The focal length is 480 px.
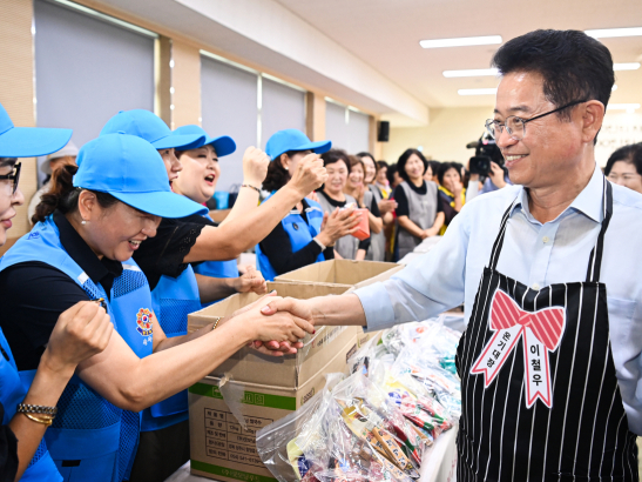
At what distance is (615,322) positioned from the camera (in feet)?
3.07

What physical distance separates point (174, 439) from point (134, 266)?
0.52m

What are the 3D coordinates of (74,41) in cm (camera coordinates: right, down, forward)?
(-217, -176, 434)

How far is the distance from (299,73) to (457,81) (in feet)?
15.0

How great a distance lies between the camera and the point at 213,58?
6.23 meters

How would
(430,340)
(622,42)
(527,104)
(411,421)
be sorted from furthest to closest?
(622,42) > (430,340) > (411,421) > (527,104)

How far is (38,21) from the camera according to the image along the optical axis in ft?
13.1

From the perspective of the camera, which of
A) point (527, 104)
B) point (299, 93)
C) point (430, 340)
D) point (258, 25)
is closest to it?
point (527, 104)

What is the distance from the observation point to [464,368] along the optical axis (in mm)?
1115

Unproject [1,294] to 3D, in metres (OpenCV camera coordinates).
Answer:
(-0.65, 0.11, 1.01)

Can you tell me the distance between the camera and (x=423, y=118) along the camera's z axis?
13.8 meters

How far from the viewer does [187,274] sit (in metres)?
1.62

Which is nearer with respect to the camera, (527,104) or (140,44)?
(527,104)

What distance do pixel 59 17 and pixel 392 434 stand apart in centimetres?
450

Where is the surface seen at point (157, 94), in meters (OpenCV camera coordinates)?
(-1.81, -1.62, 5.43)

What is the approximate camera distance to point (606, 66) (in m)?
1.00

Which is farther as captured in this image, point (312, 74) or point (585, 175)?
point (312, 74)

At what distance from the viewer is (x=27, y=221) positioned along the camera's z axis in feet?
12.8

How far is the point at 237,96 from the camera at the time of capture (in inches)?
268

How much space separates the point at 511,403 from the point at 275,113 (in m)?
7.30

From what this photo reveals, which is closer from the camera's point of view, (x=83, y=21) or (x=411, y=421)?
(x=411, y=421)

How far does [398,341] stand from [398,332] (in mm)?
86

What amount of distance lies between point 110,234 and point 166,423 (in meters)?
0.59
